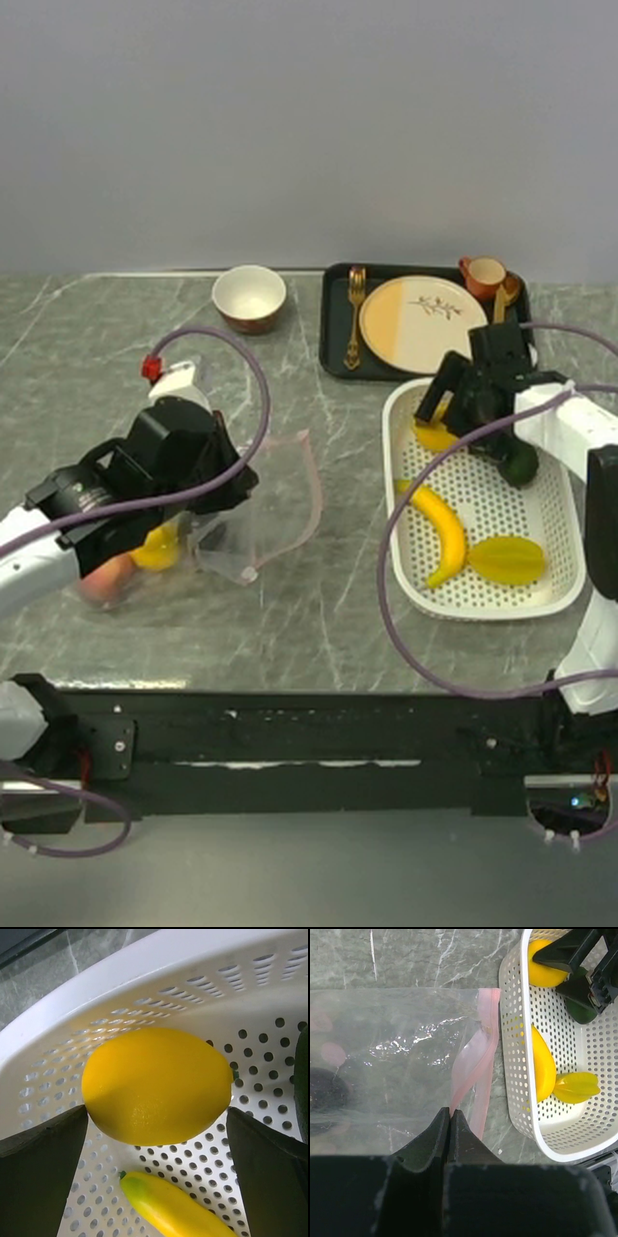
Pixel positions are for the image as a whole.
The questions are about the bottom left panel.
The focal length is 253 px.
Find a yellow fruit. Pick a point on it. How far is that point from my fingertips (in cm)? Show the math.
Where the fingertips would meet: pixel (154, 1112), depth ≈ 14.9 cm
Yellow fruit: pixel (158, 1086), depth ≈ 13.2 cm
Forward = object depth − fingertip depth = 13.2 − 14.9 = -1.7 cm
Right of the fingertips ≈ 0.2 cm
Down from the fingertips ≈ -1.6 cm
Straight-line distance = √(forward² + right² + down²) = √((-1.7)² + 0.2² + (-1.6)²) = 2.3 cm
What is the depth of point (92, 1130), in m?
0.198
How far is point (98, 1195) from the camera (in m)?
0.196
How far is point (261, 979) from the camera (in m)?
0.117
